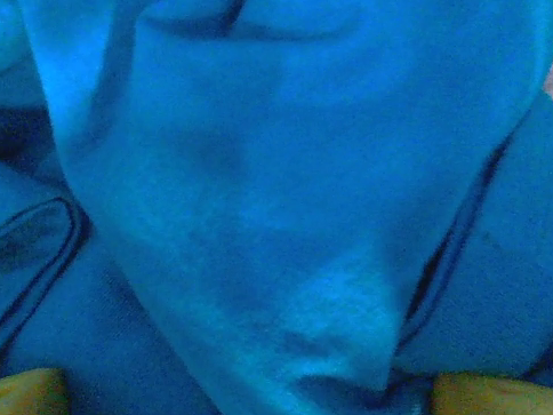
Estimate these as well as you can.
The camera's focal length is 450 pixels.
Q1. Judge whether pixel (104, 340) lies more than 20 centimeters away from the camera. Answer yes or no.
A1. No.

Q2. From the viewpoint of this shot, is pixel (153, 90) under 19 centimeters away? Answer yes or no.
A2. Yes.

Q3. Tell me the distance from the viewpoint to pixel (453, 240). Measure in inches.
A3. Roughly 3.2 inches from the viewpoint.

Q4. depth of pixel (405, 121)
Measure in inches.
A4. Roughly 3.0 inches.

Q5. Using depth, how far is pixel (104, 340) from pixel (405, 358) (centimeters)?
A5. 5.9 centimeters

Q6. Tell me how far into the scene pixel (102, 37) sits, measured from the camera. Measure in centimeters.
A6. It's roughly 7.5 centimeters from the lens.

